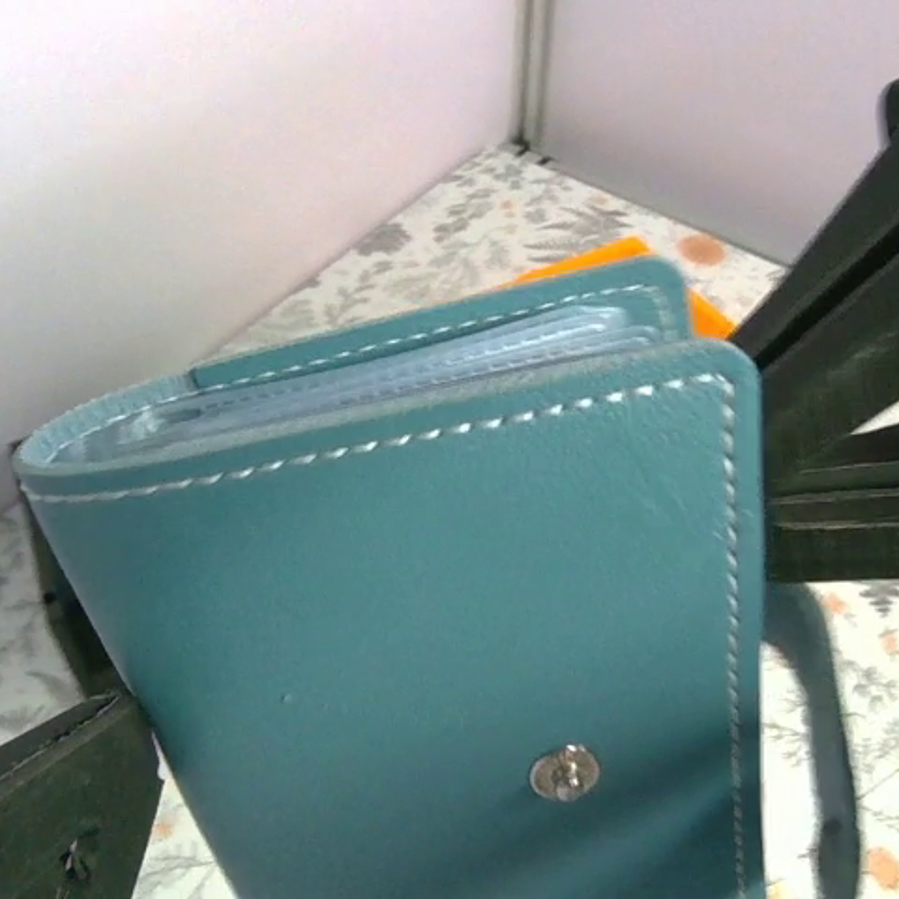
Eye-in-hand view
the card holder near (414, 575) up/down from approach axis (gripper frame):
2.4cm up.
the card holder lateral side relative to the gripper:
Left.
